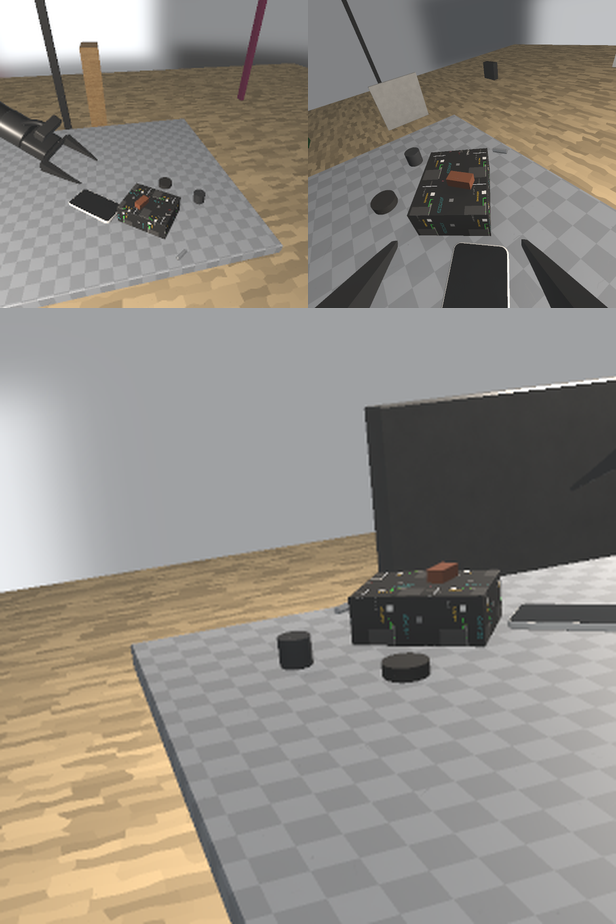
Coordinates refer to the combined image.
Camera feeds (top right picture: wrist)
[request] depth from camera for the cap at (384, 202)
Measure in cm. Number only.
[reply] 31.7
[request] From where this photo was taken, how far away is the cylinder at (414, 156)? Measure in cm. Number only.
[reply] 39.0
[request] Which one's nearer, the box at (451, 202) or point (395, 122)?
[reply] box at (451, 202)
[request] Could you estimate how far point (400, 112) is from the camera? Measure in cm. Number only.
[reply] 228.7
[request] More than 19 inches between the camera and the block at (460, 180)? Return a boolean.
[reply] False
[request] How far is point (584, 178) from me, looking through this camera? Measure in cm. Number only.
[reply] 121.8
